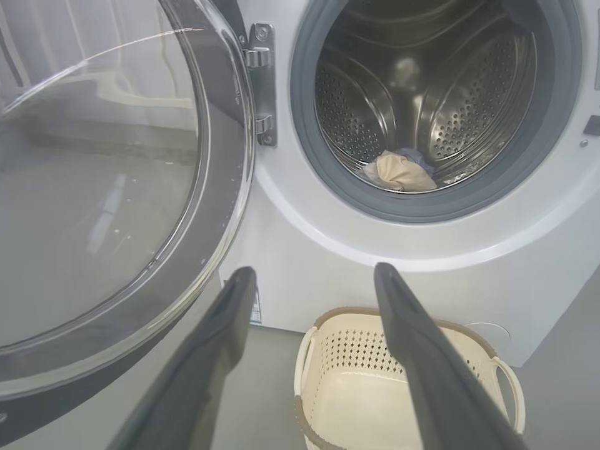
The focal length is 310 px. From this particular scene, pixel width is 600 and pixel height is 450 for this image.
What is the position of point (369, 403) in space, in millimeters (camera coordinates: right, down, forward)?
(124, 318, 513)

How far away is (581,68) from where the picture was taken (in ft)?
0.97

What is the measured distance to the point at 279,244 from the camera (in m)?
0.53

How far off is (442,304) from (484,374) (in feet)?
0.39

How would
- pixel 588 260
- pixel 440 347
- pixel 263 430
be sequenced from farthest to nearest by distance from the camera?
pixel 263 430 > pixel 588 260 > pixel 440 347

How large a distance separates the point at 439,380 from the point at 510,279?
46.2 centimetres

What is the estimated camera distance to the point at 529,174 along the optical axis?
14.41 inches

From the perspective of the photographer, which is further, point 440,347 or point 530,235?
point 530,235

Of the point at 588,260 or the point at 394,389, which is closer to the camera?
the point at 588,260

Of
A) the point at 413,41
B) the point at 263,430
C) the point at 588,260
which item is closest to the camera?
the point at 588,260

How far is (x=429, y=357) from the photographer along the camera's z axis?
7.0 cm

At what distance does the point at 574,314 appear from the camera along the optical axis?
2.373ft

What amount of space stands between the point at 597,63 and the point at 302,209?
15.65 inches

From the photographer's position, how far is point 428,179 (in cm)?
50.4

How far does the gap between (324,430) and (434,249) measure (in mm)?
345

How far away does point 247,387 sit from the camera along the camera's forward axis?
1.754 feet

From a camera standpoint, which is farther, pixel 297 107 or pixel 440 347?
pixel 297 107

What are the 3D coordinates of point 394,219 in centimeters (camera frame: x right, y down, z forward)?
(14.6, -0.8, 45.6)

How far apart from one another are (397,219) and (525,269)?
200 millimetres

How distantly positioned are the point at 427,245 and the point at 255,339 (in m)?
0.39

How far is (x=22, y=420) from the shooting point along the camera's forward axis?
0.773 ft

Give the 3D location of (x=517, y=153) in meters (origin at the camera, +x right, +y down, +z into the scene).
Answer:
(0.284, -0.094, 0.375)

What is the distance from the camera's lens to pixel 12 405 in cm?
23.0
